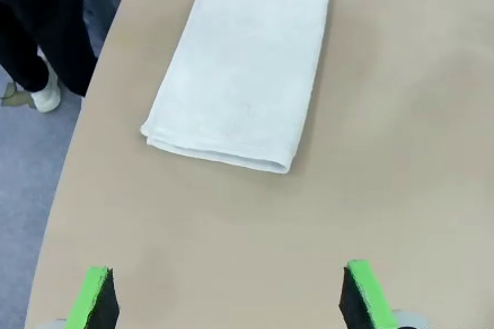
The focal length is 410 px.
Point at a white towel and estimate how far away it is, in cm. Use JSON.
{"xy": [234, 95], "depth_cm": 47.5}
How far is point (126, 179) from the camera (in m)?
0.456
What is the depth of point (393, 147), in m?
0.446
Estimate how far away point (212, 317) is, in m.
0.402
